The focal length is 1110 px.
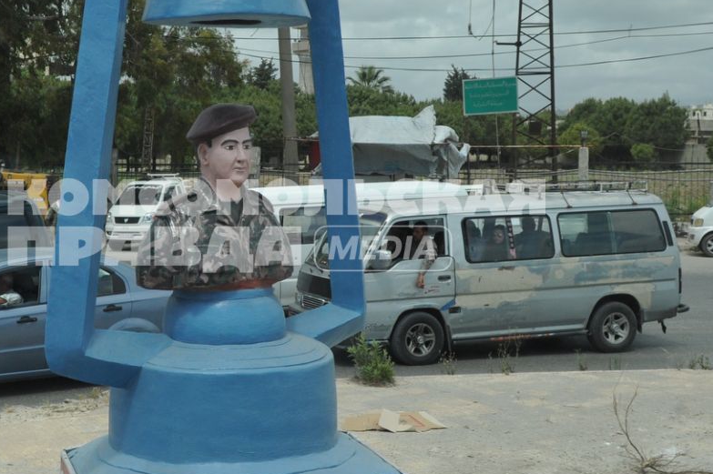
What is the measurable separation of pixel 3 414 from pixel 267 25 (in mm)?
6183

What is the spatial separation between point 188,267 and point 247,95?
52.1m

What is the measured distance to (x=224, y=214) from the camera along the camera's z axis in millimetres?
4519

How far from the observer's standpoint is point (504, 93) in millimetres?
42293

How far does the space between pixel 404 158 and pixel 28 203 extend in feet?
88.1

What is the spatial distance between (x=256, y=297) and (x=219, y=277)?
0.21 m

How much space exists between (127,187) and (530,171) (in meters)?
20.8

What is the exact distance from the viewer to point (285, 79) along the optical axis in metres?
21.5

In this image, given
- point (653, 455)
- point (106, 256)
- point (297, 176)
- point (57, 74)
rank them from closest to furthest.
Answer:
point (653, 455) < point (106, 256) < point (297, 176) < point (57, 74)

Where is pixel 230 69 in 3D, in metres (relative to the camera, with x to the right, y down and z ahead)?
(-3.20, -4.26, 27.92)

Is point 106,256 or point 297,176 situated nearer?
point 106,256

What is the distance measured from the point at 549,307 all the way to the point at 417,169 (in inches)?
1040

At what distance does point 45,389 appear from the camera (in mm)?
11355

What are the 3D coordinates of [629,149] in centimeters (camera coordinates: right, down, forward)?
(1850, -606, 7984)

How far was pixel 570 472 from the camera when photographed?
314 inches

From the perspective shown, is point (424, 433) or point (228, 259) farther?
point (424, 433)

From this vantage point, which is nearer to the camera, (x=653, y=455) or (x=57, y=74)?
(x=653, y=455)

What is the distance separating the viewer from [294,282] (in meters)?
14.3

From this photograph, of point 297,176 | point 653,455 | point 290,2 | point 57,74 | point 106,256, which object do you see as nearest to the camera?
point 290,2

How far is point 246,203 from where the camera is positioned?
462 centimetres

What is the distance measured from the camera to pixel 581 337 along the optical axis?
15.3 m

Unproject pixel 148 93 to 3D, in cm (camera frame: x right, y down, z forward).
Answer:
(-522, -363, 2743)

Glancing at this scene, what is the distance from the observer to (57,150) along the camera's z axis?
29403mm
